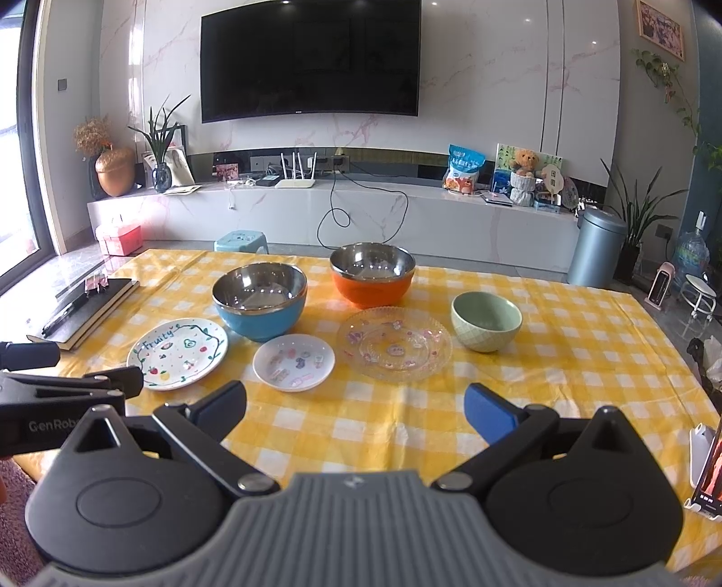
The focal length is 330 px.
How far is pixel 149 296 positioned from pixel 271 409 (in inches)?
14.73

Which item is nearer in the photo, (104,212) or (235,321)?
(235,321)

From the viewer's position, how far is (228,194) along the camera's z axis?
1.70 metres

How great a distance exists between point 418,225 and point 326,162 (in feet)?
2.10

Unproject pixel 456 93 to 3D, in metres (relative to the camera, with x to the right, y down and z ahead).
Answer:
(0.530, -1.111, 1.472)

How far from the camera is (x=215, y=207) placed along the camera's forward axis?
5.729ft

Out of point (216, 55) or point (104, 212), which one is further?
point (104, 212)

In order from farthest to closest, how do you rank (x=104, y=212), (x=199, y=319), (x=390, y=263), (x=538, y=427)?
(x=104, y=212)
(x=390, y=263)
(x=199, y=319)
(x=538, y=427)

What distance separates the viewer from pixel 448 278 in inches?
24.51

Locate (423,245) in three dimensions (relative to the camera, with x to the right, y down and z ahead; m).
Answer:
(0.344, -0.301, 1.689)

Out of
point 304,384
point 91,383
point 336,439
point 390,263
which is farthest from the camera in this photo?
point 390,263

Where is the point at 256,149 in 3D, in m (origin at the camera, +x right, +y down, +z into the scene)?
(-0.601, -0.930, 1.823)

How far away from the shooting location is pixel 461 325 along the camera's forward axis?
1.367ft

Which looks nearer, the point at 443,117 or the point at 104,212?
the point at 443,117

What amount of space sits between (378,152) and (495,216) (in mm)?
725

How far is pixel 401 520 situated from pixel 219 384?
38.0cm

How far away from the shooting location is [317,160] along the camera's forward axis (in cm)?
176.3

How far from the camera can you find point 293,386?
380 millimetres

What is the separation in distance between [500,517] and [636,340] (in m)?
0.64

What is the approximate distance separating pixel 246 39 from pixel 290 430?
6.417 feet

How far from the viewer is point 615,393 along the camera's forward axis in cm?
35.5

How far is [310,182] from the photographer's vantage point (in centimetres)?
171.2

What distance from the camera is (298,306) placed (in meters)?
0.43
